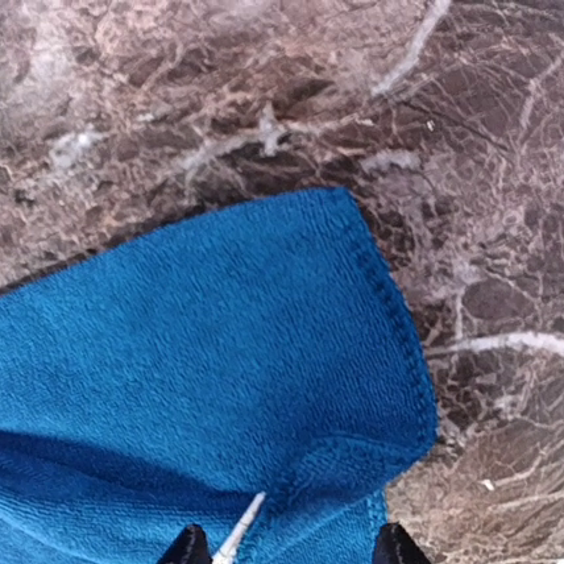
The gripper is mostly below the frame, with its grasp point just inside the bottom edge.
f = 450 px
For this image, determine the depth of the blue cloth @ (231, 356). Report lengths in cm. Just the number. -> 11.7
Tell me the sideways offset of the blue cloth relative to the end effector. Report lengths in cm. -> left 1.6
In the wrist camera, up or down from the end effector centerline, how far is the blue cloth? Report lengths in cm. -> up 2.8
